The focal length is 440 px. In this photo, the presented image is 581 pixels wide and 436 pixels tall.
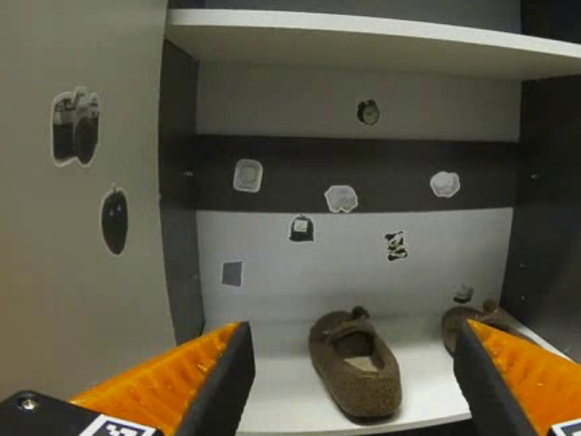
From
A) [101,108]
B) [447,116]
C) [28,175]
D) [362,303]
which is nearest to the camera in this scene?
[28,175]

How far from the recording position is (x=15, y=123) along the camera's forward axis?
0.405 feet

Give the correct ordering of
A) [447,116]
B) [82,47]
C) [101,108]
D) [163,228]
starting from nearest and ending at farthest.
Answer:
1. [82,47]
2. [101,108]
3. [163,228]
4. [447,116]

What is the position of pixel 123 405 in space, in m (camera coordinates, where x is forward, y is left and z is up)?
(0.100, 0.046, -0.059)

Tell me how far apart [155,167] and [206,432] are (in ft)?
0.788

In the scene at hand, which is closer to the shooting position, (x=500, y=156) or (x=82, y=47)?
(x=82, y=47)

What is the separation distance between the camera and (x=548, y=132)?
0.492 m

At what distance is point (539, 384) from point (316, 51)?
0.397m

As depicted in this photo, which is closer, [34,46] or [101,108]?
[34,46]

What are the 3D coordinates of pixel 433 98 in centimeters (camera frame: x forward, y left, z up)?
(54.8, -19.8, 18.4)

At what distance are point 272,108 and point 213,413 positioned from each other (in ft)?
1.634

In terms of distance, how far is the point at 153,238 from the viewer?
1.002ft

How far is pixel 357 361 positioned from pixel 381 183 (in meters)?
0.275

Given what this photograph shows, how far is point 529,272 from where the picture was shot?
56.5 centimetres

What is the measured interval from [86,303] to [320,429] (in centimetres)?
31.8

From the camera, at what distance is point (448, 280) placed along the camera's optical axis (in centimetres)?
64.2

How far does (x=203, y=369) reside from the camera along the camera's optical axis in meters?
0.126

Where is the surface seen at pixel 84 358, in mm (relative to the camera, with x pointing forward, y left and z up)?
(177, 97, -78)

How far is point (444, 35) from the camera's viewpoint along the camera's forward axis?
11.82 inches

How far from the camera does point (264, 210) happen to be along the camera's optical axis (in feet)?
1.967

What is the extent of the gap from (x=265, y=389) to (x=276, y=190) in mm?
298

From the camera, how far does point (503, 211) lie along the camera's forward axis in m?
0.605

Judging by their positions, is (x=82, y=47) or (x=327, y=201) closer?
(x=82, y=47)
